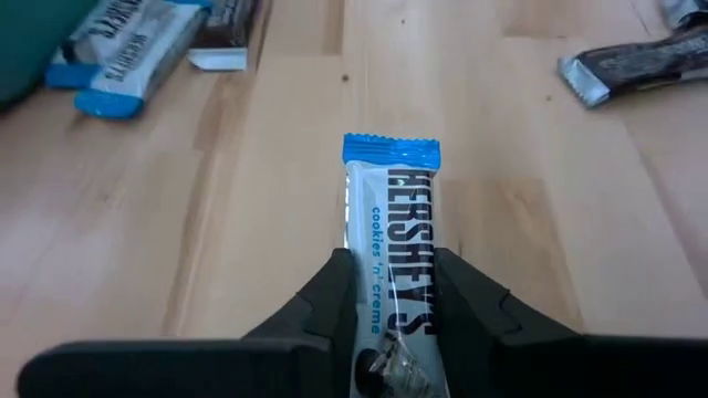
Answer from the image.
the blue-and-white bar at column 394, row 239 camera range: 9.4cm
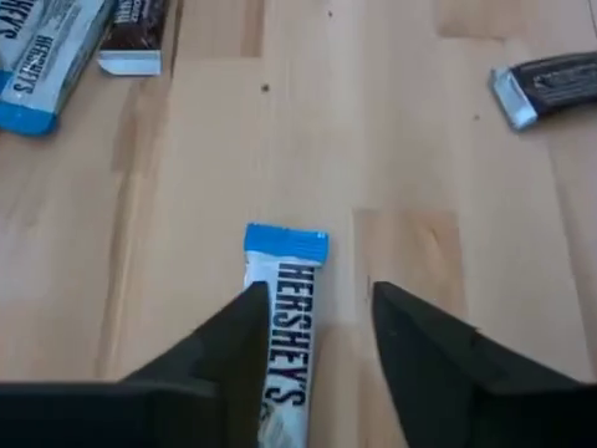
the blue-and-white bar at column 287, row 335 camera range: 14.7cm
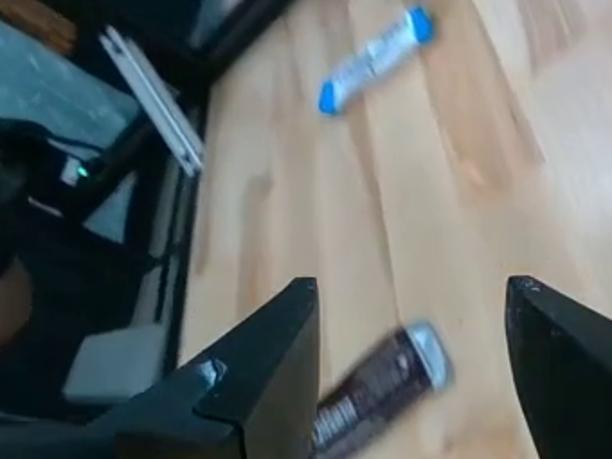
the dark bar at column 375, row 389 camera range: 24.2cm
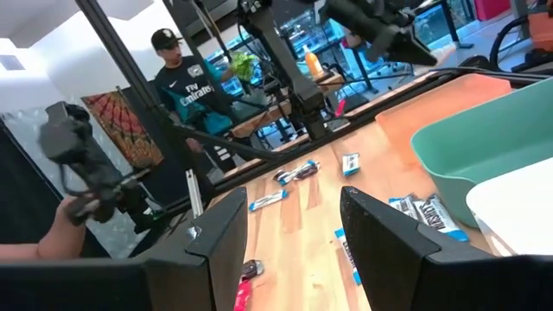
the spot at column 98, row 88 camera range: 314.0cm
